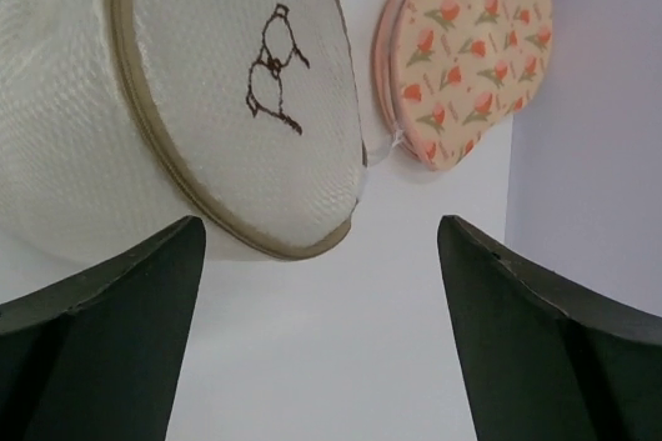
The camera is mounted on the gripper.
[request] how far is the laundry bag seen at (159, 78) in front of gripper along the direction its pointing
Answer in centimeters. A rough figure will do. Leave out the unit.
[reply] 4
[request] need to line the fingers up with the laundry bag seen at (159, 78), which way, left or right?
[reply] left
